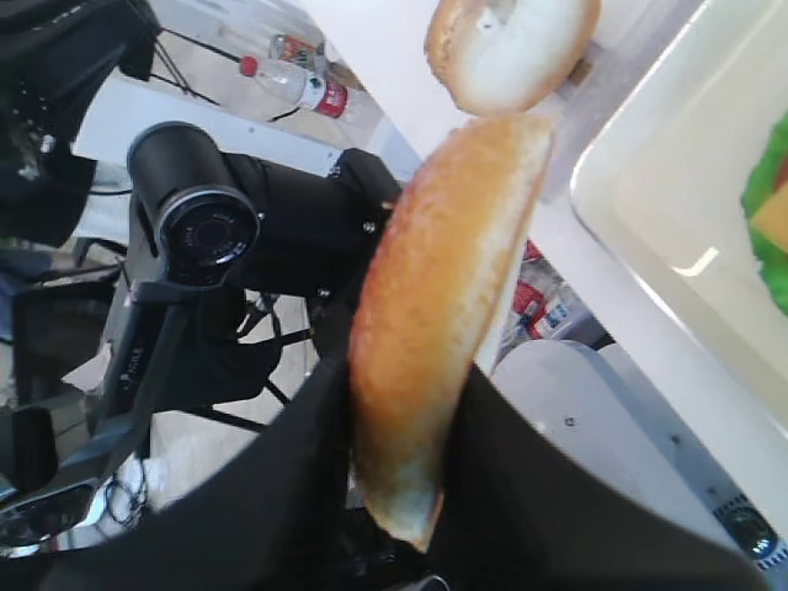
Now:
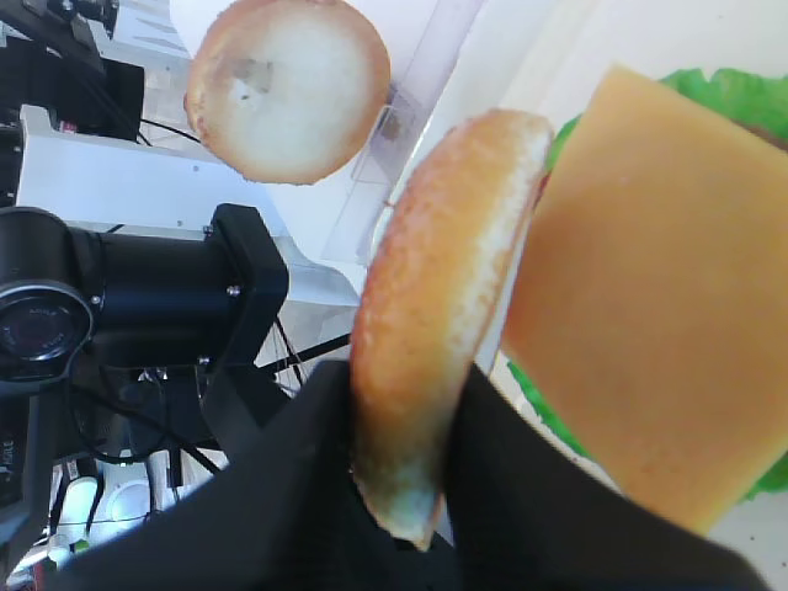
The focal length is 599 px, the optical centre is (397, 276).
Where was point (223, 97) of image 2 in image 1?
[471, 23]
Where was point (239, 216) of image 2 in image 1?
[366, 162]
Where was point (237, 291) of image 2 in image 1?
[372, 228]
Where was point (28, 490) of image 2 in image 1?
[139, 402]
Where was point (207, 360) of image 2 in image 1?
[327, 293]
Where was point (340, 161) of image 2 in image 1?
[530, 103]
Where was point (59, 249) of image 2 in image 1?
[227, 165]
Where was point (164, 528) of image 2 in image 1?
on the gripper
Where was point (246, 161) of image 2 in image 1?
[465, 89]
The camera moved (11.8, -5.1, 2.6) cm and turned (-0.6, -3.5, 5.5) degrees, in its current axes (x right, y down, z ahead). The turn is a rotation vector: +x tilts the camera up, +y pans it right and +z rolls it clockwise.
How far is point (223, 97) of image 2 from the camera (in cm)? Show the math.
Match in image 1: (471, 23)
Lens distortion: small
Corrected for the turn = (471, 23) rotated by (0.6, 3.5, -5.5) degrees = (484, 6)
Disparity in x = 484 - 223 = 261 px
Pixels from centre = 484 - 397 = 87 px
Depth = (focal length × move right - pixels from centre × move ahead) / disparity = (599 × 11.8 - 87 × 2.6) / 261 = (7068.2 - 226.2) / 261 = 6842 / 261 = 26.2 cm
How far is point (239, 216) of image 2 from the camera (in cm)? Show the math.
Match in image 1: (366, 162)
Lens distortion: small
Corrected for the turn = (366, 162) rotated by (0.6, 3.5, -5.5) degrees = (391, 157)
Disparity in x = 391 - 239 = 152 px
Pixels from centre = 391 - 397 = -6 px
Depth = (focal length × move right - pixels from centre × move ahead) / disparity = (599 × 11.8 - (-6) × 2.6) / 152 = (7068.2 - (-15.6)) / 152 = 7083.8 / 152 = 46.6 cm
